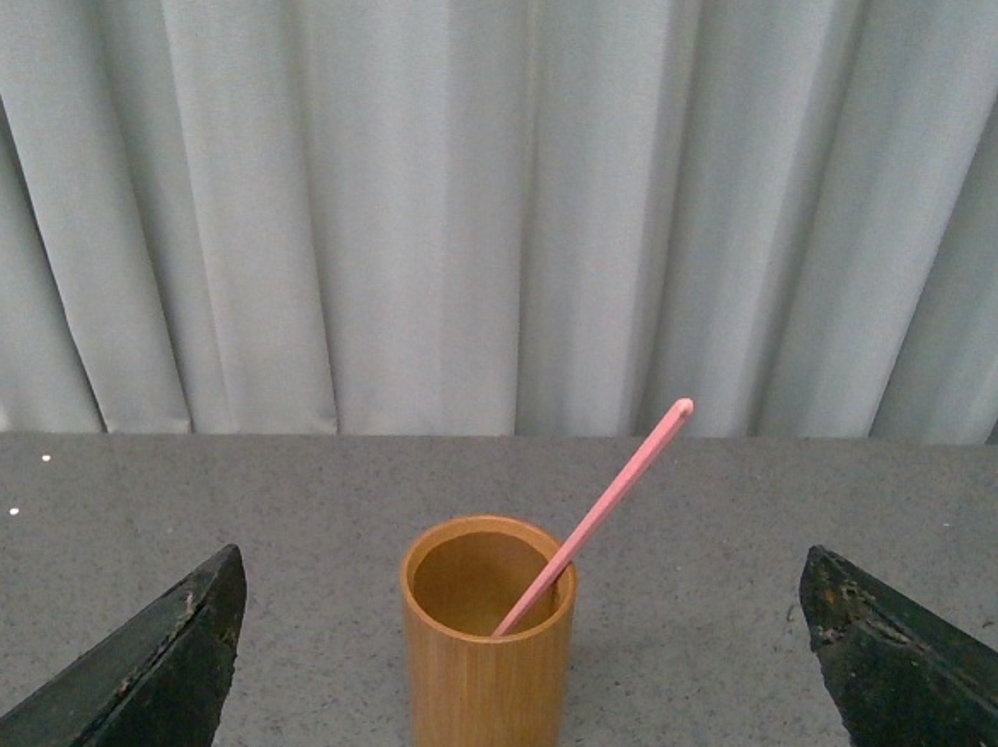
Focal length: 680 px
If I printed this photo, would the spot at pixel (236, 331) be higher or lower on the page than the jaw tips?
Higher.
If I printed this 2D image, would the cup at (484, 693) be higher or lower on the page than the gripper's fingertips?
Lower.
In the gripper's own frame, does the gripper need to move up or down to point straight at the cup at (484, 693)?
Down.
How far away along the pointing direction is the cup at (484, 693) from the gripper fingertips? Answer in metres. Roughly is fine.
0.12 metres forward.
